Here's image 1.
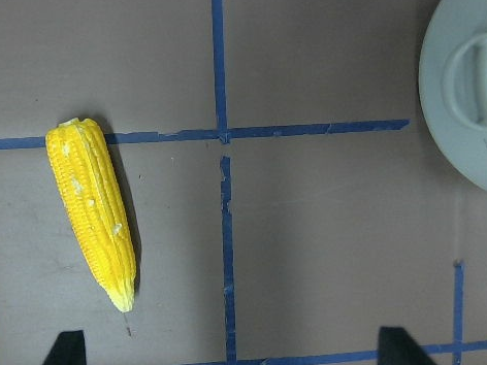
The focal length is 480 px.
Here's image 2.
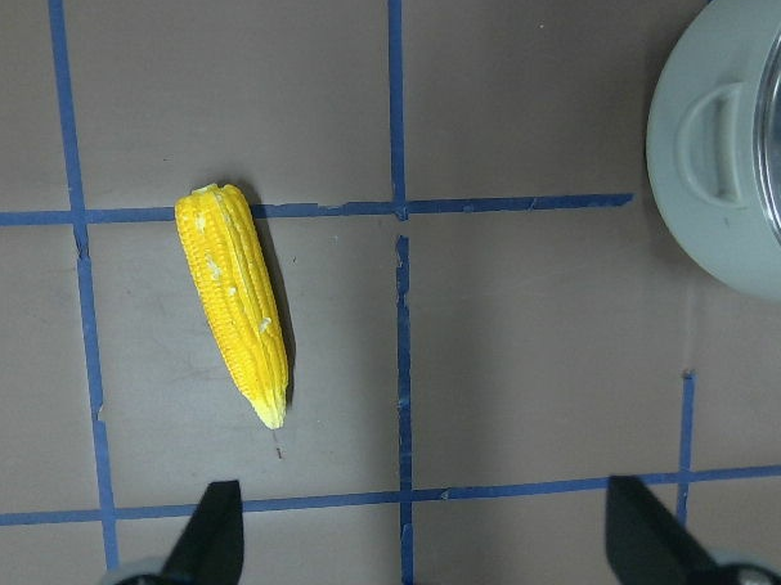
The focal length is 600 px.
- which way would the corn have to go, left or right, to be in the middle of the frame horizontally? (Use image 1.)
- Right
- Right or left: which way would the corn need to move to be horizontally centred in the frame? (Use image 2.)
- Right
